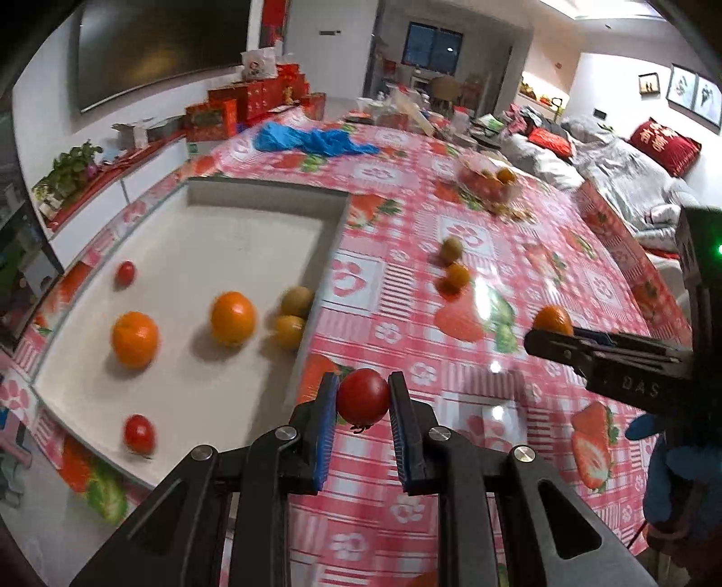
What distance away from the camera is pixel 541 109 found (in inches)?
114.41

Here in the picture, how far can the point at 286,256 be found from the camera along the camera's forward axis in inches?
9.66

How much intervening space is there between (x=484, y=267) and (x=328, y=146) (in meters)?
0.344

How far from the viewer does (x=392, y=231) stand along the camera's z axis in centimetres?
30.0

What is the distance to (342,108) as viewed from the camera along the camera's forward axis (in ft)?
10.061

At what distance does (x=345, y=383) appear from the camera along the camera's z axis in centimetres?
11.0

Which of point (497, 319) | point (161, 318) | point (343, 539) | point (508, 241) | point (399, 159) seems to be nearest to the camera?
point (343, 539)

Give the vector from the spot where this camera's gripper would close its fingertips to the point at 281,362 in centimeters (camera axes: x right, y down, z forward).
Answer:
(-5.5, 0.1, 4.9)

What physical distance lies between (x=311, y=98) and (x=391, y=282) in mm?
2795

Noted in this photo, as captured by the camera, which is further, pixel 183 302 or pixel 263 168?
pixel 263 168

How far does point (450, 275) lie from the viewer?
245mm

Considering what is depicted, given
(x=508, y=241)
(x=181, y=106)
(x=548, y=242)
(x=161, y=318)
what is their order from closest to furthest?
(x=161, y=318)
(x=508, y=241)
(x=548, y=242)
(x=181, y=106)

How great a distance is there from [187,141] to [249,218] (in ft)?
6.246

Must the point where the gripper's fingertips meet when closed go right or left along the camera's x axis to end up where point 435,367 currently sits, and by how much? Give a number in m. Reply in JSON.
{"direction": "right", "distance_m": 0.053}

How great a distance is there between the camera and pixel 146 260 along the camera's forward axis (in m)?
0.217

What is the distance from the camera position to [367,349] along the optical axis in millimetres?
199

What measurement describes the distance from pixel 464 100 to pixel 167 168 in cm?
475.2

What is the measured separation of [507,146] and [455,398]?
103.58 inches

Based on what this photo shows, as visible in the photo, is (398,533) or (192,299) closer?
(398,533)

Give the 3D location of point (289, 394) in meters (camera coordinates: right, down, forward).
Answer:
(-0.038, 0.044, 0.137)

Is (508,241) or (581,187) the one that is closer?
(508,241)

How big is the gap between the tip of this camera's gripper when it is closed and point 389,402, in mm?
24

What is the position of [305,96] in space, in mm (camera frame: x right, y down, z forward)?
(-581, -2128, 2154)

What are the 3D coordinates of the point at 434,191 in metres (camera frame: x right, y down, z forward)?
(0.109, -0.181, 0.392)

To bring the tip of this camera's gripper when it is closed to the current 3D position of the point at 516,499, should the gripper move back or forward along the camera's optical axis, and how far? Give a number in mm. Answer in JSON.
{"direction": "back", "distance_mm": 81}

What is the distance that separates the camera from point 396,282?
0.813 ft

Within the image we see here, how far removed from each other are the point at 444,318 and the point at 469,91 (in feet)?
17.630
